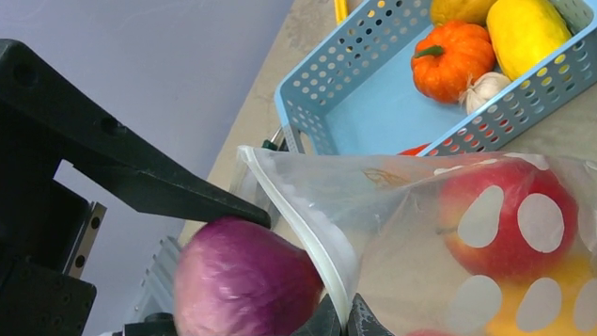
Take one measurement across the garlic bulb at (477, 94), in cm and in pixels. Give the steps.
Real size ≈ 4.3 cm
Opposite edges: (463, 106), (502, 75)
Apparent size = sqrt((502 - 463)^2 + (106 - 75)^2) = 50 px
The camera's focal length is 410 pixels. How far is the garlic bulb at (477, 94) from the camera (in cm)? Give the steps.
Depth = focal length * real size / apparent size = 410 * 4.3 / 50 = 35.3 cm
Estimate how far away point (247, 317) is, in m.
0.147
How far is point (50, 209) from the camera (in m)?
0.179
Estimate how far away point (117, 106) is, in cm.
59.9
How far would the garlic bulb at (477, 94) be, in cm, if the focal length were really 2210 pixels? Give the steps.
Depth = focal length * real size / apparent size = 2210 * 4.3 / 50 = 190.1 cm
